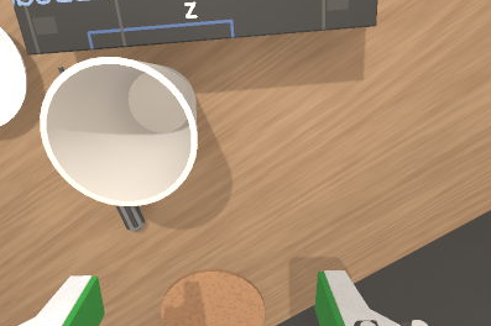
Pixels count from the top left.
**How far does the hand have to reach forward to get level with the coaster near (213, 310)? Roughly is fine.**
Approx. 15 centimetres

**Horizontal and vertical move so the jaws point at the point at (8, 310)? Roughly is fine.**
Left: 20 centimetres / down: 15 centimetres

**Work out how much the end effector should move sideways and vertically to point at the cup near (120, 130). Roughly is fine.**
Left: 7 centimetres / up: 3 centimetres

